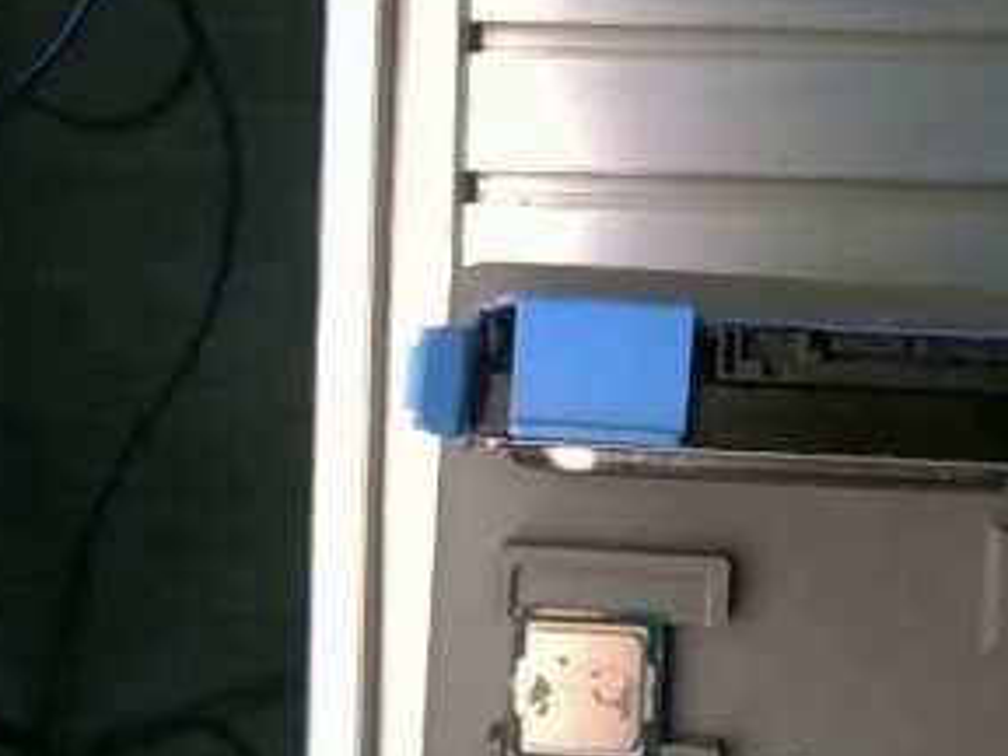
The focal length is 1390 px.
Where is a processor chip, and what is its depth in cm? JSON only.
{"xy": [582, 701], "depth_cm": 33.7}
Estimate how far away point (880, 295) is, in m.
0.358
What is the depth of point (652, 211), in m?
0.360
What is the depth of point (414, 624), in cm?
35.8
